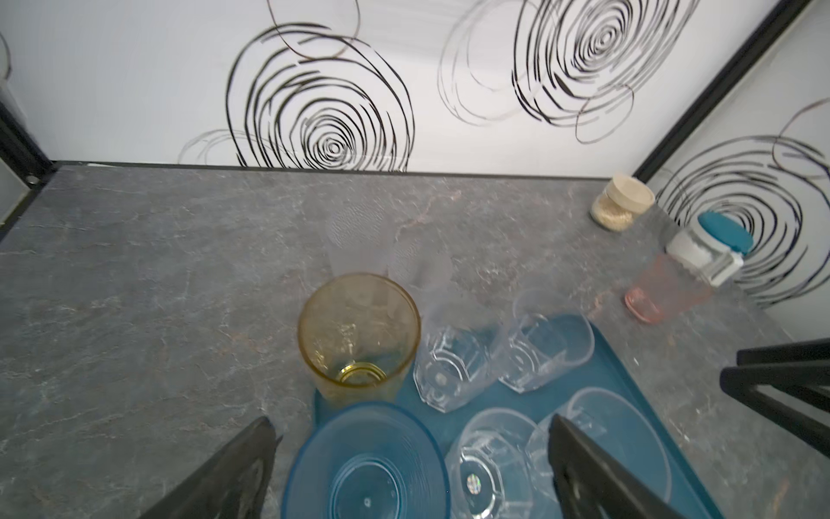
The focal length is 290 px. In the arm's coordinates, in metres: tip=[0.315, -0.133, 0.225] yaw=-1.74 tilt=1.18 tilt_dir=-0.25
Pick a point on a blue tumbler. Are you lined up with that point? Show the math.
Blue tumbler: at (367, 471)
Going straight down, the gripper lands at: (365, 493)
Offset right in the picture ≈ -0.001 m
Offset up in the picture ≈ 0.015 m
Picture right, in the arm's axes = (cos(yaw), sin(yaw)) = (cos(-1.74), sin(-1.74)) = (-0.168, -0.986)
Picture up, in the arm's axes = (-sin(yaw), cos(yaw)) = (0.986, -0.168)
Move = offset right * picture right + offset up * picture up = -0.001 * (-0.168, -0.986) + 0.015 * (0.986, -0.168) = (0.015, -0.002) m
Target = tip + move = (0.315, -0.133) + (0.015, -0.002) = (0.330, -0.135) m
Distance to move = sqrt(0.015^2 + (-0.002)^2) = 0.015 m
Lined up (within 0.02 m)? 0.015 < 0.02, so yes
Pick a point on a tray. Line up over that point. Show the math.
Tray: at (603, 372)
Going straight down, the gripper lands at: (365, 493)
Offset right in the picture ≈ 0.294 m
Offset up in the picture ≈ 0.118 m
Picture right, in the arm's axes = (cos(yaw), sin(yaw)) = (cos(-1.74), sin(-1.74)) = (-0.168, -0.986)
Picture up, in the arm's axes = (-sin(yaw), cos(yaw)) = (0.986, -0.168)
Move = offset right * picture right + offset up * picture up = 0.294 * (-0.168, -0.986) + 0.118 * (0.986, -0.168) = (0.067, -0.310) m
Target = tip + move = (0.315, -0.133) + (0.067, -0.310) = (0.382, -0.443) m
Distance to move = sqrt(0.067^2 + (-0.310)^2) = 0.317 m
Already lined up (within 0.02 m)? 0.317 >= 0.02, so no
